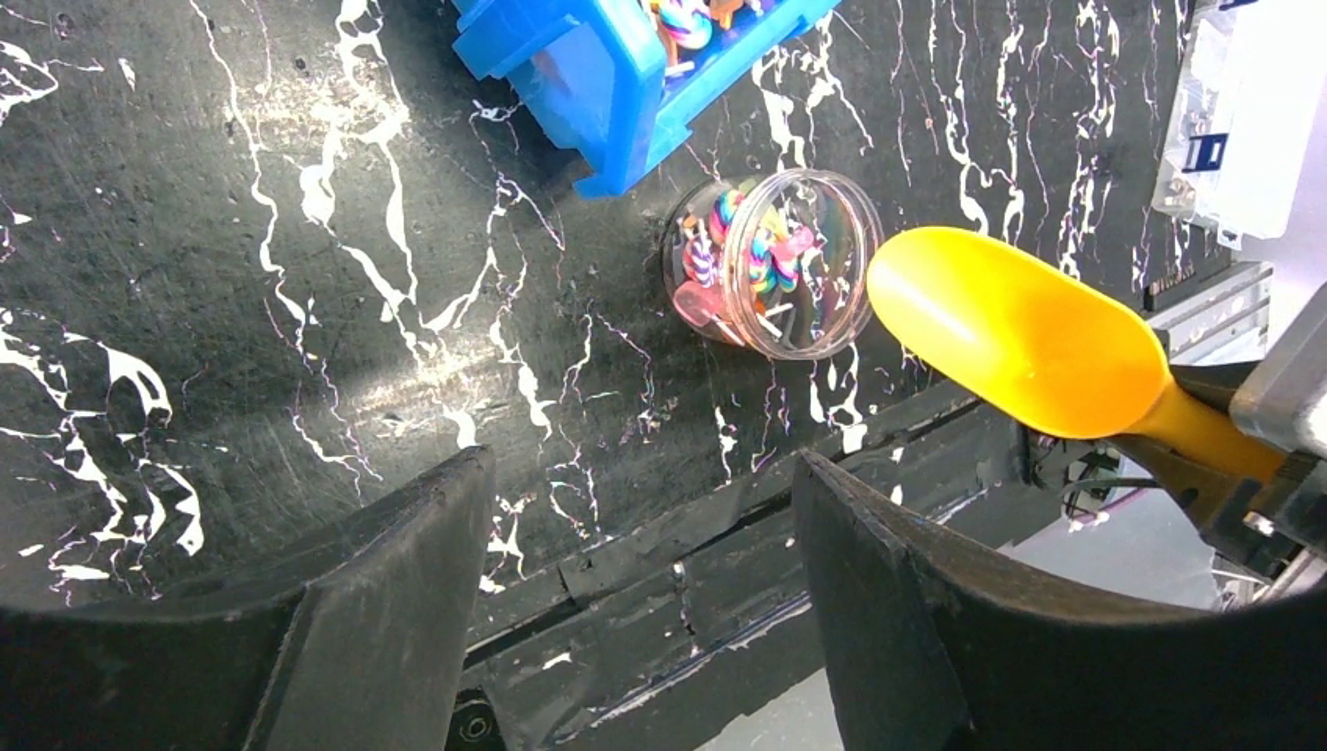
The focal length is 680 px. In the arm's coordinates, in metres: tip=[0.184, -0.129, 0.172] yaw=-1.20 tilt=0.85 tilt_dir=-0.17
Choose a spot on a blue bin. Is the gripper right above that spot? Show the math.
Blue bin: at (578, 53)
Going straight down, the gripper lands at: (453, 366)
Gap right in the picture ≈ 0.019 m
Gap up in the picture ≈ 0.105 m
Picture right, in the arm's axes = (cos(yaw), sin(yaw)) = (cos(-1.20), sin(-1.20)) = (0.362, -0.932)
Picture up, in the arm's axes = (-sin(yaw), cos(yaw)) = (0.932, 0.362)
Move = gap right × picture right + gap up × picture up = 0.019 × (0.362, -0.932) + 0.105 × (0.932, 0.362) = (0.105, 0.020) m
New position = tip + move = (0.184, -0.129) + (0.105, 0.020) = (0.289, -0.109) m
Distance to move = √(0.105² + 0.020²) = 0.107 m
Lined up (within 0.02 m)? 0.107 ≥ 0.02, so no
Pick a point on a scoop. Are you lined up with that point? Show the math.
Scoop: at (1016, 329)
Going straight down, the gripper lands at: (453, 366)
Gap right in the picture ≈ 0.209 m
Gap up in the picture ≈ 0.016 m
Picture right, in the arm's axes = (cos(yaw), sin(yaw)) = (cos(-1.20), sin(-1.20)) = (0.362, -0.932)
Picture up, in the arm's axes = (-sin(yaw), cos(yaw)) = (0.932, 0.362)
Move = gap right × picture right + gap up × picture up = 0.209 × (0.362, -0.932) + 0.016 × (0.932, 0.362) = (0.091, -0.189) m
New position = tip + move = (0.184, -0.129) + (0.091, -0.189) = (0.275, -0.318) m
Distance to move = √(0.091² + (-0.189)²) = 0.210 m
Lined up (within 0.02 m)? 0.210 ≥ 0.02, so no
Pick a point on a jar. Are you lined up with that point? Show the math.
Jar: at (772, 238)
Going straight down, the gripper lands at: (453, 366)
Gap right in the picture ≈ 0.121 m
Gap up in the picture ≈ 0.054 m
Picture right, in the arm's axes = (cos(yaw), sin(yaw)) = (cos(-1.20), sin(-1.20)) = (0.362, -0.932)
Picture up, in the arm's axes = (-sin(yaw), cos(yaw)) = (0.932, 0.362)
Move = gap right × picture right + gap up × picture up = 0.121 × (0.362, -0.932) + 0.054 × (0.932, 0.362) = (0.094, -0.093) m
New position = tip + move = (0.184, -0.129) + (0.094, -0.093) = (0.278, -0.222) m
Distance to move = √(0.094² + (-0.093)²) = 0.132 m
Lined up (within 0.02 m)? 0.132 ≥ 0.02, so no
